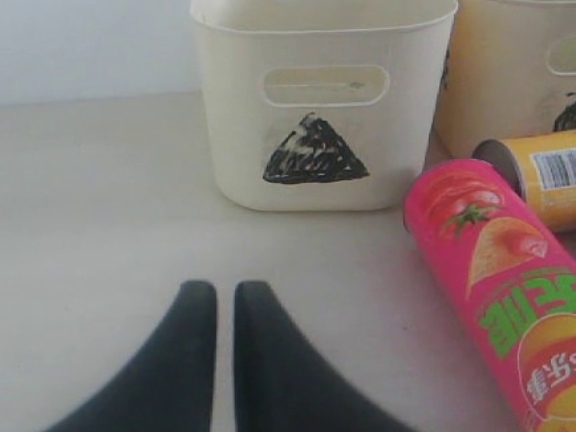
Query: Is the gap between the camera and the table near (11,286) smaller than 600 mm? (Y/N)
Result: Y
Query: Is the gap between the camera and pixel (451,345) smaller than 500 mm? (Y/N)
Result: Y
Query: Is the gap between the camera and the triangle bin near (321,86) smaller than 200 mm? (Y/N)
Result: N
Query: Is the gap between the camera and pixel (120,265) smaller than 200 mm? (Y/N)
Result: N
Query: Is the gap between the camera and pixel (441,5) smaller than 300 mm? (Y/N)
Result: N
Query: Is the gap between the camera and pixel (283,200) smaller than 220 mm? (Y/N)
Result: N
